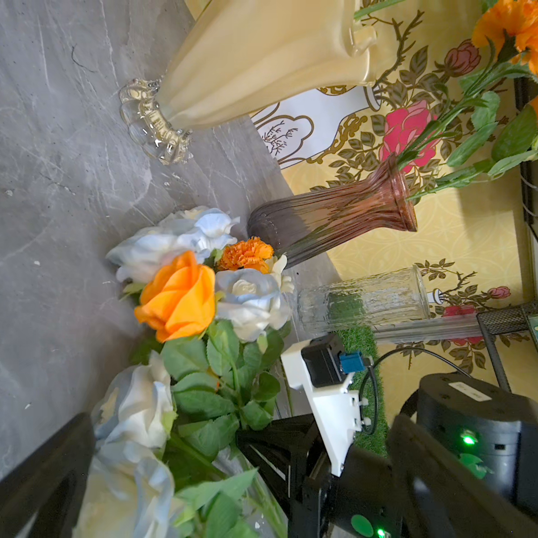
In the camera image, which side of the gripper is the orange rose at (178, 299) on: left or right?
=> Left.
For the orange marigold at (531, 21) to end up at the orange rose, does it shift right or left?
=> Left.
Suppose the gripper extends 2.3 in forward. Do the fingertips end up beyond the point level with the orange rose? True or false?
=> False.
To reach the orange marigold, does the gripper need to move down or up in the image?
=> Up.
